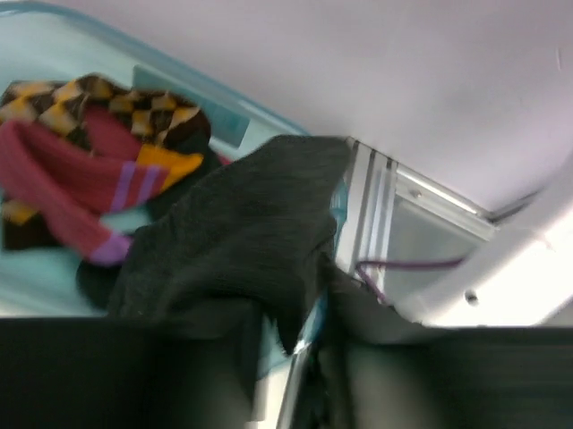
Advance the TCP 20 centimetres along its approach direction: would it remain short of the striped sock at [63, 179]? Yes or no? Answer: no
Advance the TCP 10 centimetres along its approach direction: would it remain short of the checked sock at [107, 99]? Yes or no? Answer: yes
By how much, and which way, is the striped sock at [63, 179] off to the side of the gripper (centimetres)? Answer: Something like 18.9 centimetres to the left.
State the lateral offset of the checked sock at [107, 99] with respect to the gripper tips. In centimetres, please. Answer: 18.2 centimetres to the left to line up with the checked sock at [107, 99].
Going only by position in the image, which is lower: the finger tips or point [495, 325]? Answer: In the image, point [495, 325] appears lower than the finger tips.
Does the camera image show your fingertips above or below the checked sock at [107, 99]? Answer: The fingertips appear below the checked sock at [107, 99] in the camera image.
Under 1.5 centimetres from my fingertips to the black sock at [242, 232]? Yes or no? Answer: no
